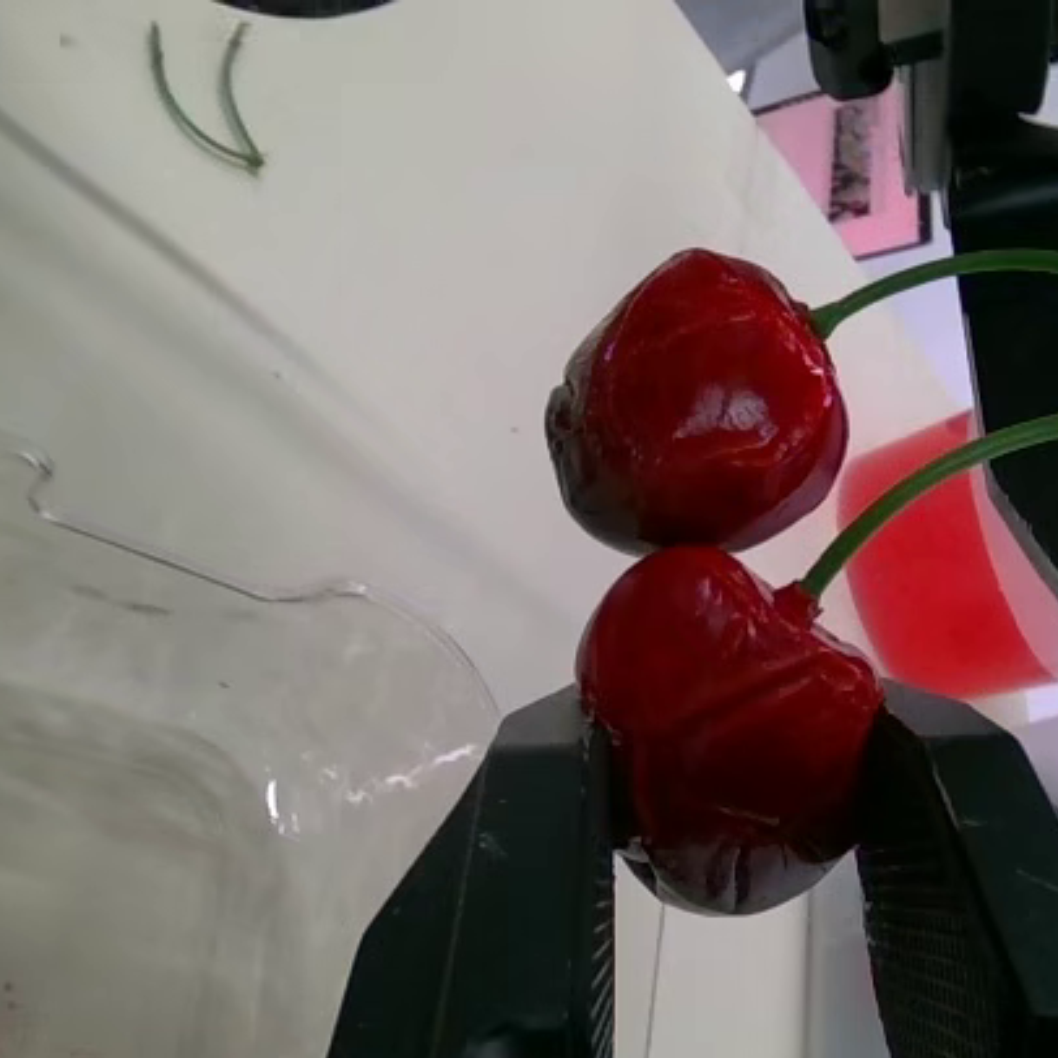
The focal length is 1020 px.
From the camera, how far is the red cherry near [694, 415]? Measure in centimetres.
8.9 cm

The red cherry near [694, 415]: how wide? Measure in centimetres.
2.9 cm

